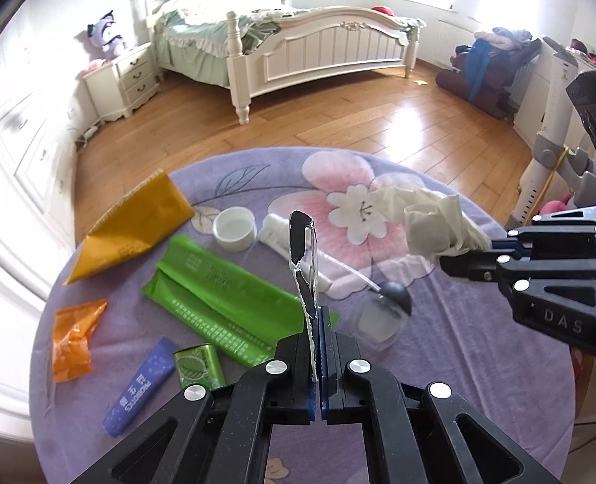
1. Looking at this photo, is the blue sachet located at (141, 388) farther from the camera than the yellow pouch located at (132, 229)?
no
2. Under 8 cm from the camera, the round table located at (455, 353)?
no
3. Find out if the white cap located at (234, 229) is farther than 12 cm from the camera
yes
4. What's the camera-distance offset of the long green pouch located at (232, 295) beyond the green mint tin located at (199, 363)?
approx. 4.1 cm
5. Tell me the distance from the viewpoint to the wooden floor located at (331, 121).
approx. 137.9 cm
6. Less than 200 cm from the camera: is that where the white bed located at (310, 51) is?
yes
